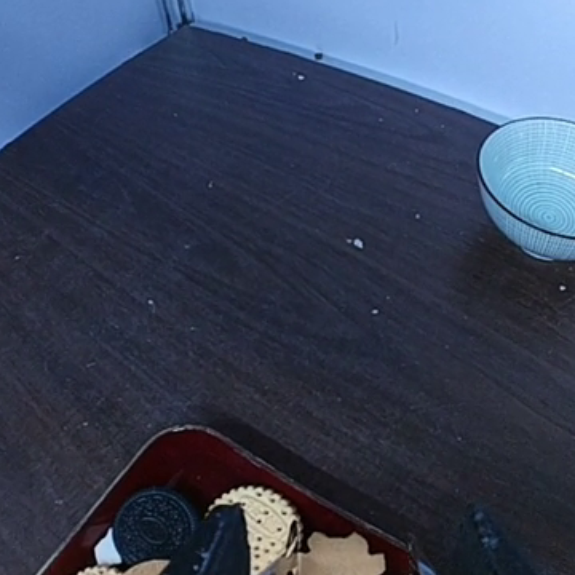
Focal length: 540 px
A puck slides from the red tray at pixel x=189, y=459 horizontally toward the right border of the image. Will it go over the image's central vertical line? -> yes
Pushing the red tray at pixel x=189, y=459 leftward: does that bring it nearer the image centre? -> no
